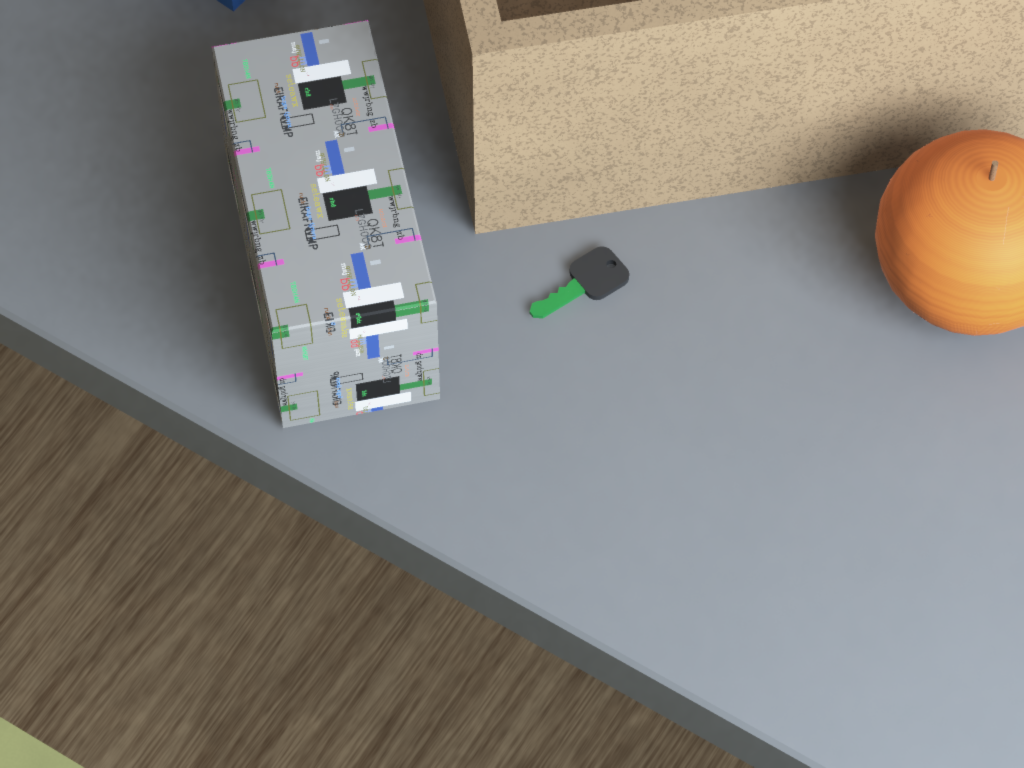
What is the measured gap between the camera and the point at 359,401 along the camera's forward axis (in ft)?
4.06

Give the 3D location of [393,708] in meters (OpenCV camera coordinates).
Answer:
(-0.071, 0.193, 1.893)

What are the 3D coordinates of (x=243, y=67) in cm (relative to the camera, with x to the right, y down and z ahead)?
(-10.5, -12.4, 124.5)

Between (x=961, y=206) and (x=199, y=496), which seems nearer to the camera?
(x=961, y=206)

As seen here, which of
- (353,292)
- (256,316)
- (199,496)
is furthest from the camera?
(199,496)

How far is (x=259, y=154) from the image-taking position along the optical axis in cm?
122.4

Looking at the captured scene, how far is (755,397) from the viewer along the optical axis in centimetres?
125.1

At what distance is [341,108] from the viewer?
123.5 centimetres

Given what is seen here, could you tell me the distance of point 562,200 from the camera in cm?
128.2

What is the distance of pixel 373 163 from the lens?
4.008 feet

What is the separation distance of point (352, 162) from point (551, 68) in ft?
0.28

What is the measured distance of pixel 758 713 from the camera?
3.873ft

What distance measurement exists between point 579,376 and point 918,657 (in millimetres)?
176

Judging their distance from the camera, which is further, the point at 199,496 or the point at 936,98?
the point at 199,496

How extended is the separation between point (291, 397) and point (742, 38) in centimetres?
22.1

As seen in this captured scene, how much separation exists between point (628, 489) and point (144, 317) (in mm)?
207

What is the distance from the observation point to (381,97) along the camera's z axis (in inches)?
48.73

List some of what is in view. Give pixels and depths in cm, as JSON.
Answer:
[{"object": "key", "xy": [586, 281], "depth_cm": 127.6}]
